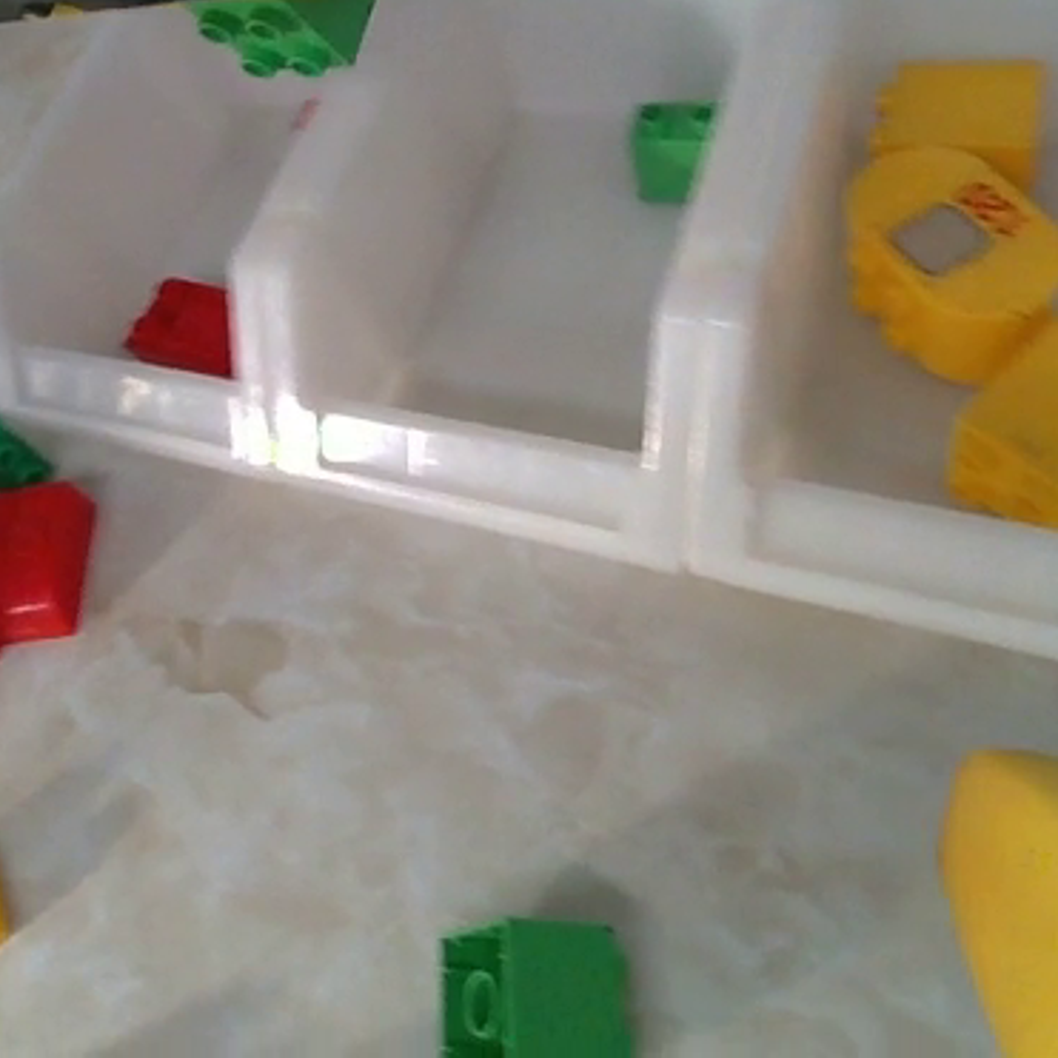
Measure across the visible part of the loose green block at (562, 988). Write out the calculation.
True span ~ 4.2 cm
Endpoints: (443, 988), (628, 988)
Apparent span = 628 - 443 = 185 px
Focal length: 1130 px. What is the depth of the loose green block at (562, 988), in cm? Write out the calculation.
Distance from the camera = focal length * true span / apparent span = 1130 * 4.2 / 185 = 25.7 cm
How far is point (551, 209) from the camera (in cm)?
38.5
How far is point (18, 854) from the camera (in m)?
0.33
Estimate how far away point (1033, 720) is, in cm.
25.7
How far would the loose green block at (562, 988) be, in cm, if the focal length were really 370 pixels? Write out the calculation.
Distance from the camera = focal length * true span / apparent span = 370 * 4.2 / 185 = 8.4 cm
